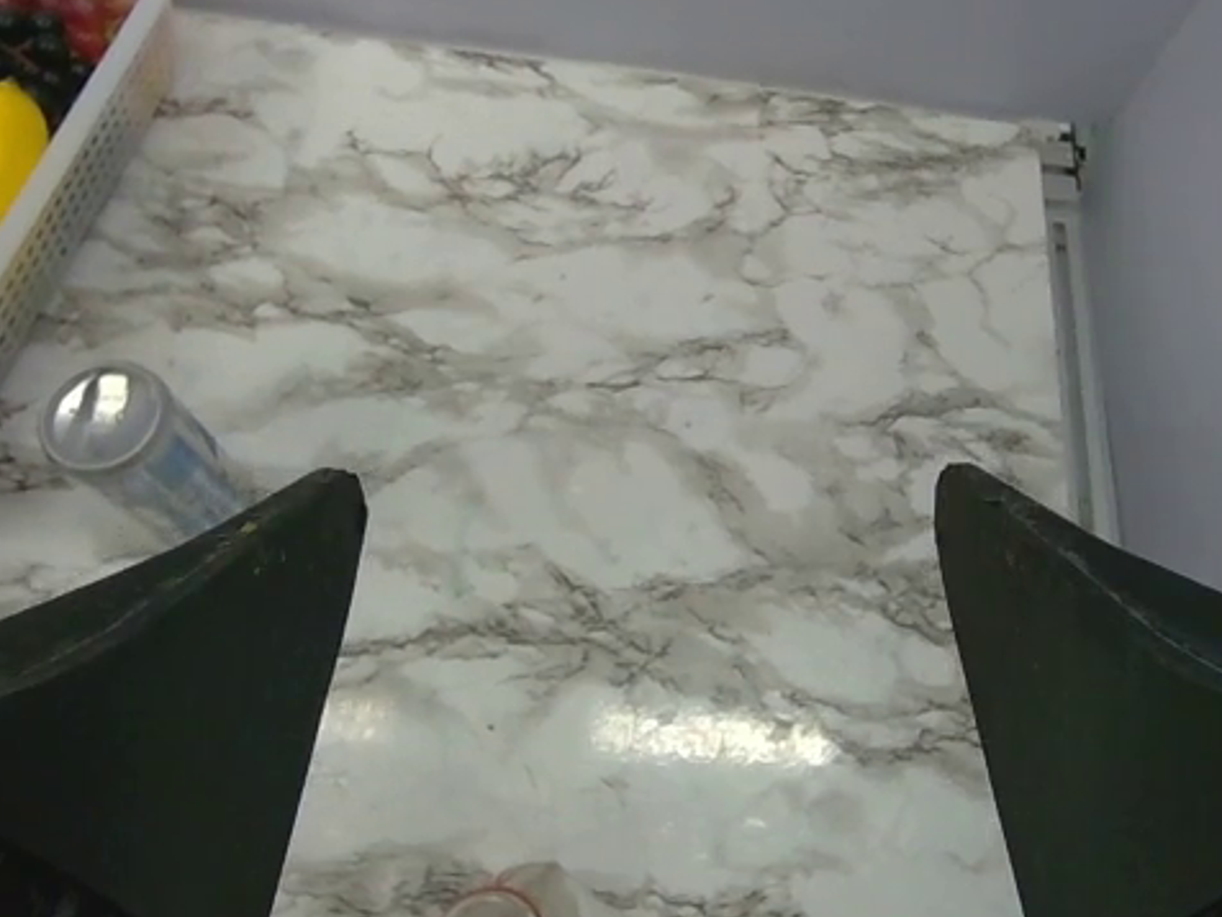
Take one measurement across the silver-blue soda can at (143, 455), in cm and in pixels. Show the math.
Physical size ≈ 4.7 cm
Edge pixels: (102, 493), (189, 414)
Size in the image = √((189 - 102)² + (493 - 414)²) = 118 px
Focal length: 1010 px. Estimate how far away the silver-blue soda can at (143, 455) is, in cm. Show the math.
Depth = focal length × physical size / size in the image = 1010 × 4.7 / 118 = 40.2 cm
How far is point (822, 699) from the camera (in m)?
0.527
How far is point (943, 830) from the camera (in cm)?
50.5
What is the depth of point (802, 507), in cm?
57.1
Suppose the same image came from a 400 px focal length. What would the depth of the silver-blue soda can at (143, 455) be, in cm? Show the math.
Depth = focal length × physical size / size in the image = 400 × 4.7 / 118 = 15.9 cm
